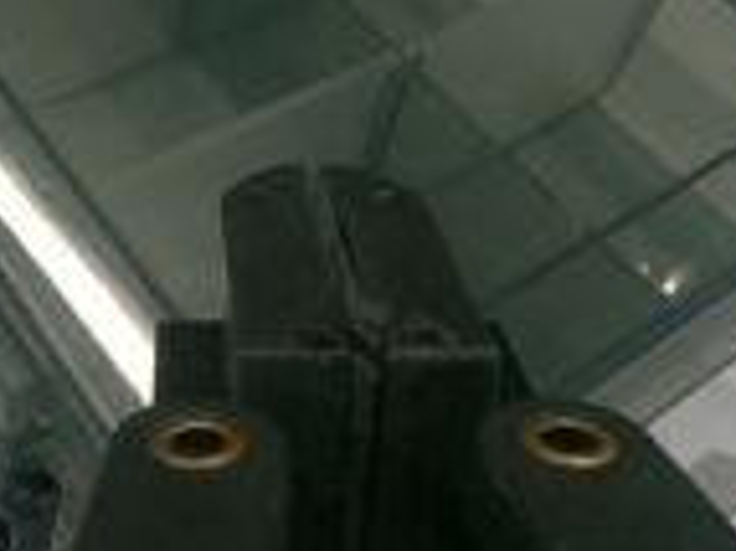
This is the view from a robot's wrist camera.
Q: What's the range from the camera to pixel (702, 54)?
A: 19.1cm.
Q: How far back from the lens is pixel (651, 301)?
A: 13.2cm.
Q: camera to pixel (589, 507) longer than camera to pixel (481, 33)? (yes/no)
A: No.
Q: Depth of pixel (409, 538) from the viewer?
A: 8.1cm.
Q: Please tell me the depth of pixel (7, 502) as seen from the camera.
A: 11.0cm.
Q: What's the depth of pixel (12, 7) in this frame?
A: 16.3cm.
